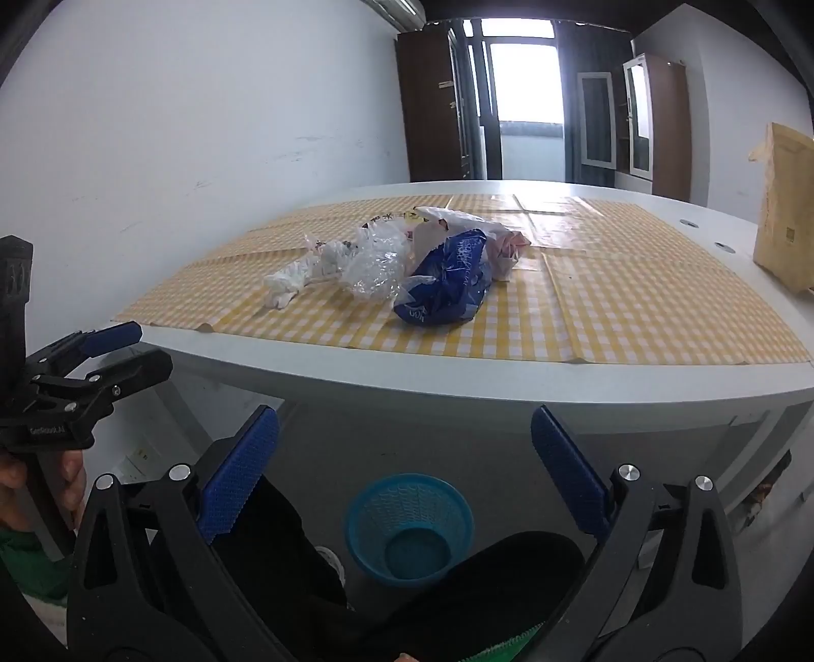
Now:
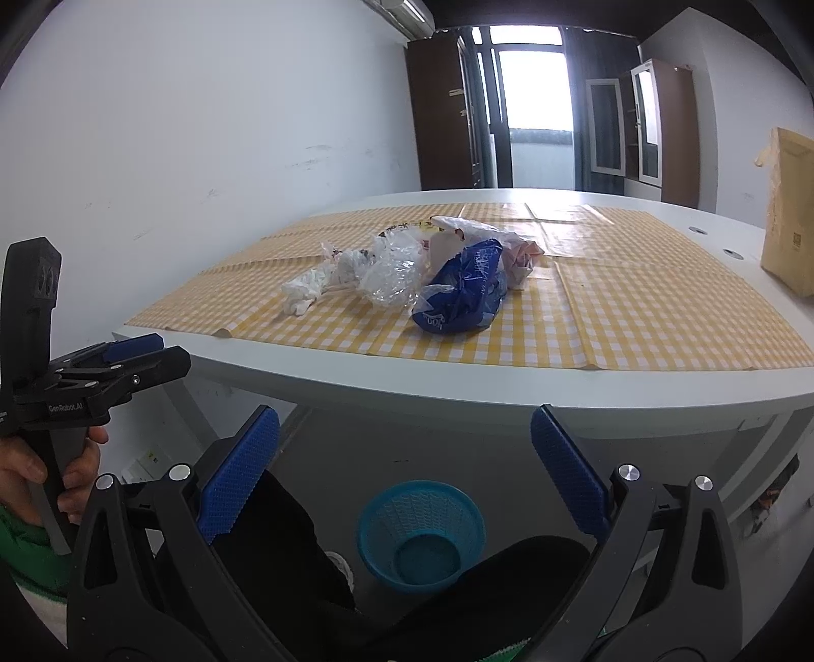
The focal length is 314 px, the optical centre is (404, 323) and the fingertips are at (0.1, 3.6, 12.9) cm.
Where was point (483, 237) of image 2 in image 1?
[467, 227]
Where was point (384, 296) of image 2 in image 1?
[365, 287]
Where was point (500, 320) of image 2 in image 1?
[485, 312]
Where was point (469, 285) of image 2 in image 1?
[452, 276]
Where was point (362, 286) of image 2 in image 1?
[344, 278]
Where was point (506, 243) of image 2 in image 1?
[491, 233]
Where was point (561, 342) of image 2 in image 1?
[548, 336]
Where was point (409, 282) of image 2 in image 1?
[391, 274]
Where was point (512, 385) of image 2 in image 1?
[496, 379]
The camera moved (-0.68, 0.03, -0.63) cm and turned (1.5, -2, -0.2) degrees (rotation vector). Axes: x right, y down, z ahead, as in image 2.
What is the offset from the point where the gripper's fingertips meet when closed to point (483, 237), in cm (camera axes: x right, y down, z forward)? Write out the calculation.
Match in image 1: (467, 227)
Lens distortion: small
Corrected for the turn = (467, 227) rotated by (-1.5, 2, 0.2) degrees = (478, 235)
Parallax in x = 478 - 483 = -5 px, too small to triangulate
Depth: about 33.4 cm
Right of the camera: about 8.8 cm
Down from the camera: about -9.6 cm
Offset = (right, down, depth) - fingertips = (8.8, -9.6, 33.4) - (0.1, 3.6, 12.9) = (8.7, -13.2, 20.5) cm
Between the fingers? no
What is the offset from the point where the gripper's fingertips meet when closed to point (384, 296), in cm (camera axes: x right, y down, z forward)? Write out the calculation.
Match in image 1: (365, 287)
Lens distortion: small
Corrected for the turn = (365, 287) rotated by (-1.5, 2, 0.2) degrees = (376, 295)
Parallax in x = 376 - 384 = -8 px, too small to triangulate
Depth: about 32.1 cm
Right of the camera = (x - centre x) * depth / focal length = (384 - 404) * 32.1 / 314 = -2.0 cm
Down from the camera = (y - centre y) * depth / focal length = (296 - 323) * 32.1 / 314 = -2.8 cm
Offset = (right, down, depth) - fingertips = (-2.0, -2.8, 32.1) - (0.1, 3.6, 12.9) = (-2.1, -6.4, 19.2) cm
Between the fingers? no
